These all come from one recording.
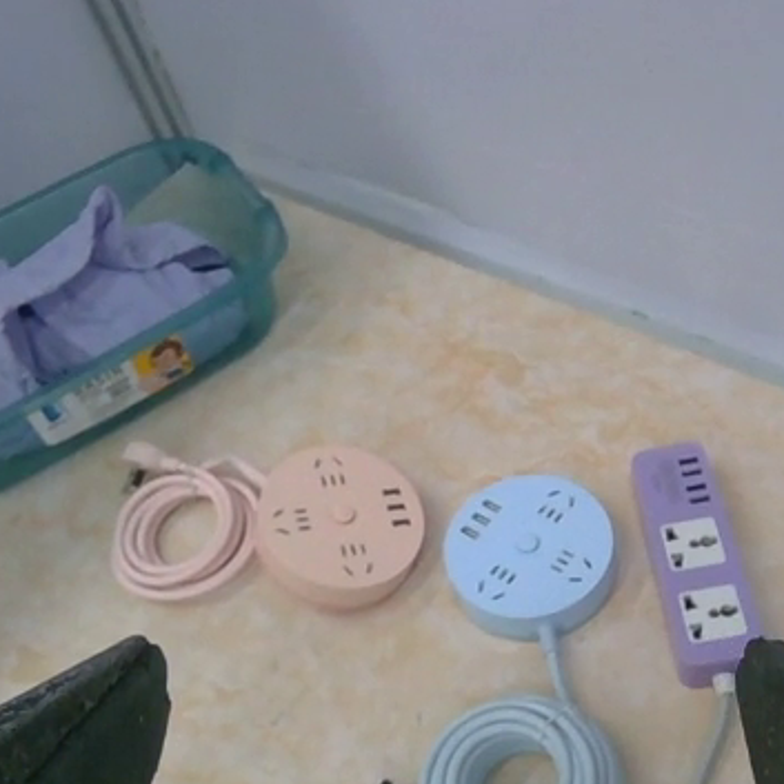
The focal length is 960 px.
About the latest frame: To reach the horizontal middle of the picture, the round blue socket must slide left.
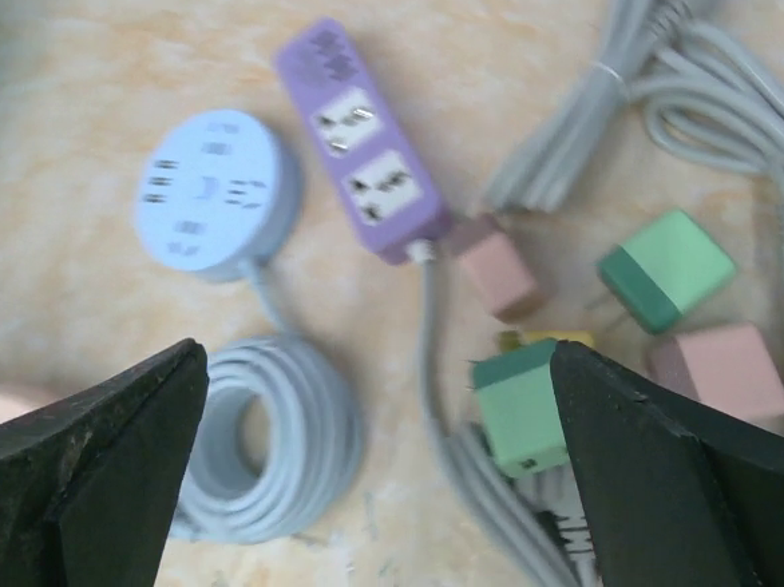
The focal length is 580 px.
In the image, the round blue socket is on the left.
